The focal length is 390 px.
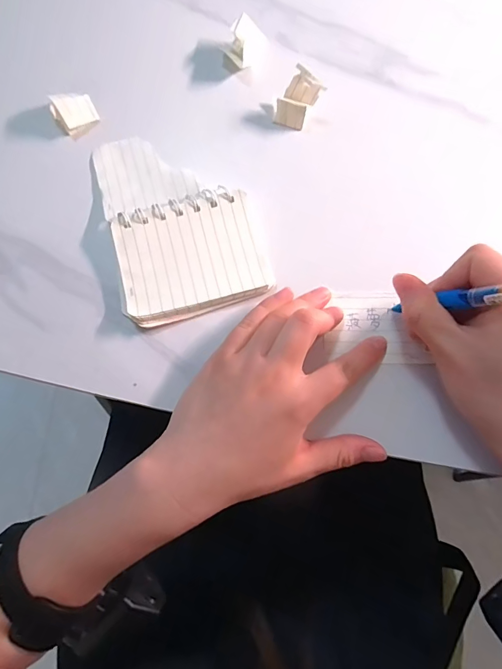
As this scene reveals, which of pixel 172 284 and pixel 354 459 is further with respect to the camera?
pixel 172 284

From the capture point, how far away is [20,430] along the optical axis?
1052 mm

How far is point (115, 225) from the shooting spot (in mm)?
279

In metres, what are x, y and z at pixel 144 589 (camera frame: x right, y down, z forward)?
(-0.075, 0.180, 0.275)

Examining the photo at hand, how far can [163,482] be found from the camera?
219 millimetres

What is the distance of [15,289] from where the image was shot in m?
0.28

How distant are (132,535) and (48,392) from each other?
96.1 cm

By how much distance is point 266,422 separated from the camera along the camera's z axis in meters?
0.22

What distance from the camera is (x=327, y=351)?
26.6cm

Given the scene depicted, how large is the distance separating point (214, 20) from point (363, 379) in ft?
1.08

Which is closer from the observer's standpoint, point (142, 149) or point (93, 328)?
point (93, 328)

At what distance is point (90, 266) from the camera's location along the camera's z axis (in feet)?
0.94

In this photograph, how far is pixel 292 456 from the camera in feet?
0.75

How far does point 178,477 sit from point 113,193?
0.21 metres

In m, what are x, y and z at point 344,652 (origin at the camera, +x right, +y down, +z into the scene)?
(0.091, 0.307, 0.377)

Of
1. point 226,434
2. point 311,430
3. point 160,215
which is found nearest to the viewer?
point 226,434

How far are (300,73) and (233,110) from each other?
59 millimetres

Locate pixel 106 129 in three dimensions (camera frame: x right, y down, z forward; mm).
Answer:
(-117, -166, 316)

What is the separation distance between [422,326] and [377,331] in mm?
43

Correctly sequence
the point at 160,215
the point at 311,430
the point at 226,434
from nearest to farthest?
the point at 226,434 < the point at 311,430 < the point at 160,215

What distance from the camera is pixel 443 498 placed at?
84.9cm

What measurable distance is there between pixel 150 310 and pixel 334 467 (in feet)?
0.51

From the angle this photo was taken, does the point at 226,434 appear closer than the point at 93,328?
Yes
